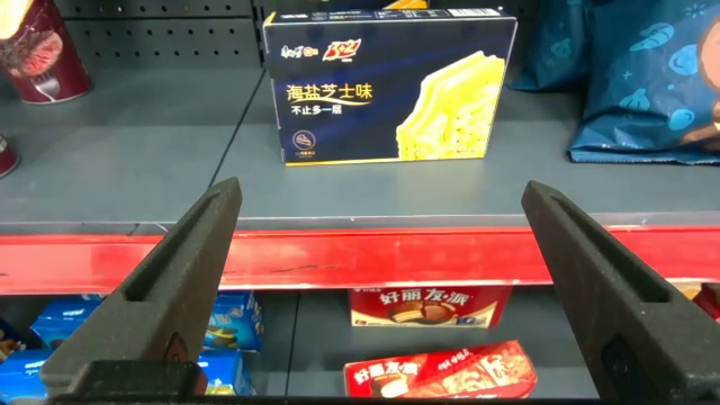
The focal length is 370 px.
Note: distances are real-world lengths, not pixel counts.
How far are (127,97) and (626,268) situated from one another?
44.7 centimetres

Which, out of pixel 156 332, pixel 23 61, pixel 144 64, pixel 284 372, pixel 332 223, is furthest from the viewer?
pixel 284 372

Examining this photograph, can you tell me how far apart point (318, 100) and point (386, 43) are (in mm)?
58

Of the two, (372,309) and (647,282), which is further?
(372,309)

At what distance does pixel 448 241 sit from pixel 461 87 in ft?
0.348

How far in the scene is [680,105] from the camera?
251 millimetres

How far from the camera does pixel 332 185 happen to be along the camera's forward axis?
265mm

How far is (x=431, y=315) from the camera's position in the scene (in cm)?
59.7

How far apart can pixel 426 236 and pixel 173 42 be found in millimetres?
397

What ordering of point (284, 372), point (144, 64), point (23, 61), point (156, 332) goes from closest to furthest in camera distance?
1. point (156, 332)
2. point (23, 61)
3. point (144, 64)
4. point (284, 372)

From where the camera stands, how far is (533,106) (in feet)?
1.176

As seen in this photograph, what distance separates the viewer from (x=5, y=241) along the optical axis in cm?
23.4

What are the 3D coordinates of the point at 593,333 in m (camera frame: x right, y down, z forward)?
(0.056, 0.031, 0.087)

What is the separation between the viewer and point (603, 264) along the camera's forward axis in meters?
0.087

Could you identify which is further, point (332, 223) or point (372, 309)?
point (372, 309)

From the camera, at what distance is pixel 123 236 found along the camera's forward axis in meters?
0.237

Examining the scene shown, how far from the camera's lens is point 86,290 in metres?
0.250

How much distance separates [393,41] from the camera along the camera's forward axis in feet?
0.759

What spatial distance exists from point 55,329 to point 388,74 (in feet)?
1.812

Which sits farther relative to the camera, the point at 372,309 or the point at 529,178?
the point at 372,309

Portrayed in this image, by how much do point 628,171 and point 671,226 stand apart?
0.055m

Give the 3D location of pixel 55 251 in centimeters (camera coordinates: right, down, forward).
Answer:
(-19.6, 3.2, 23.4)

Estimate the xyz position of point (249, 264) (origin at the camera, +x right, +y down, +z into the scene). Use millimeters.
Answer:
(-73, 42, 244)
